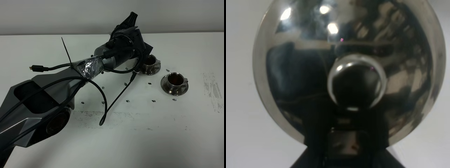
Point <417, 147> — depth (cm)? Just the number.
35.7

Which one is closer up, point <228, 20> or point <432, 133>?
point <228, 20>

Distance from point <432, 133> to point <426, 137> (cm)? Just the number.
2.0

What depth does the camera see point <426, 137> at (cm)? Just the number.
32.2

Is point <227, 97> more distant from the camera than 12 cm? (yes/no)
Yes.

